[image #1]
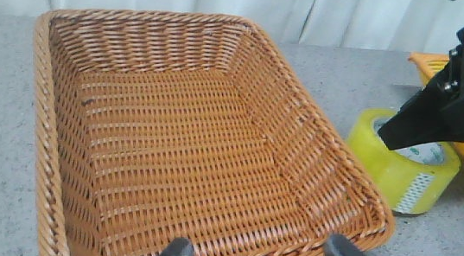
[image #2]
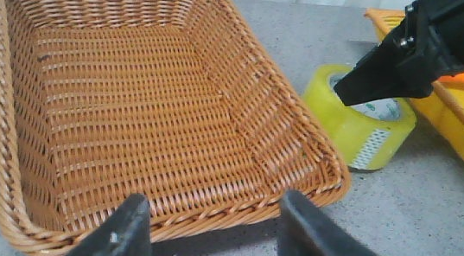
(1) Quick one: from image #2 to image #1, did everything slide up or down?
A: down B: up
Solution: A
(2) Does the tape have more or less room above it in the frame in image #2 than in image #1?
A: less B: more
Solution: A
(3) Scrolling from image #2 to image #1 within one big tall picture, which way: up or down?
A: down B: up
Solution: B
